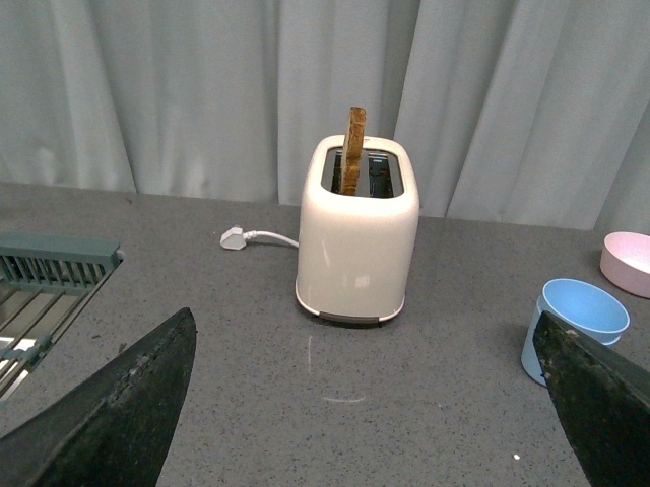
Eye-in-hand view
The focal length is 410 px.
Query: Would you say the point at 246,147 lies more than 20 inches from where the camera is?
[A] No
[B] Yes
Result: B
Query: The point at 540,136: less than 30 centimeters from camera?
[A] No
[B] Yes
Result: A
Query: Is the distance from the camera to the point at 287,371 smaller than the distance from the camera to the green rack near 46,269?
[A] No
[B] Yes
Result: B
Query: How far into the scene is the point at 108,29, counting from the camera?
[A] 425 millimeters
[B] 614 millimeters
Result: B
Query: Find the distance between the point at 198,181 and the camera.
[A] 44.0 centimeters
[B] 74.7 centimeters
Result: B
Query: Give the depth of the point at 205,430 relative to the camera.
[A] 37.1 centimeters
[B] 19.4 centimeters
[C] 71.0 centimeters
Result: A
